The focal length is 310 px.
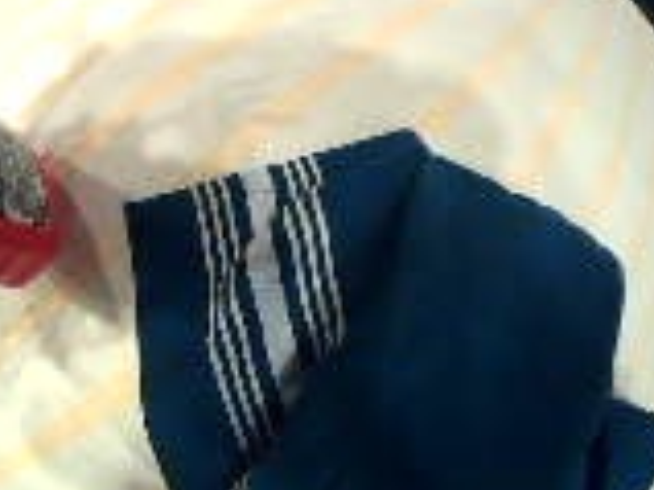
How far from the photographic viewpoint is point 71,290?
0.137m

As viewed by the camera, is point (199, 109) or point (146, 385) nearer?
point (146, 385)

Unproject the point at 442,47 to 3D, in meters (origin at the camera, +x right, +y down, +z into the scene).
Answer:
(0.089, -0.135, 0.192)

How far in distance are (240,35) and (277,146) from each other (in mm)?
87

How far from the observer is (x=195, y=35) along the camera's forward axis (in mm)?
164

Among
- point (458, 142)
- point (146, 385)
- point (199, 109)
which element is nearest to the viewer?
point (146, 385)

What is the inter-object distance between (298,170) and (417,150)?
62 mm

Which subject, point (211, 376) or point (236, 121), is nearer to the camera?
point (211, 376)

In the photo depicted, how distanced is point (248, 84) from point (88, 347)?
0.180m

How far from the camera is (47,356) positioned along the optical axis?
13.0 cm

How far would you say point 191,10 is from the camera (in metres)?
0.166

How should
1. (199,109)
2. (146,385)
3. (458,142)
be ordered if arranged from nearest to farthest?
(146,385) → (199,109) → (458,142)

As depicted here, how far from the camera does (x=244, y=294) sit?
5.57 inches

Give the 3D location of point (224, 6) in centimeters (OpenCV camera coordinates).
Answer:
(-6.7, -16.8, 17.0)

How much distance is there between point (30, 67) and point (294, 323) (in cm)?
26.7

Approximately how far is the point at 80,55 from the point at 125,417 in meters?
0.243

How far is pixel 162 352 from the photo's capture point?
133 mm

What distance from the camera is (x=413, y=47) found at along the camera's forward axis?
0.615ft

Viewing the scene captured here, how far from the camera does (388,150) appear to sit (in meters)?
0.155

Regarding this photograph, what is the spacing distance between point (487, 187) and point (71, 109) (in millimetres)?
255

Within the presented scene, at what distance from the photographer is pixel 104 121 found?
149mm

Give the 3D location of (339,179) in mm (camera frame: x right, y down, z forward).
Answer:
(7, -32, 151)

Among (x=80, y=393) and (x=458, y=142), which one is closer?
(x=80, y=393)
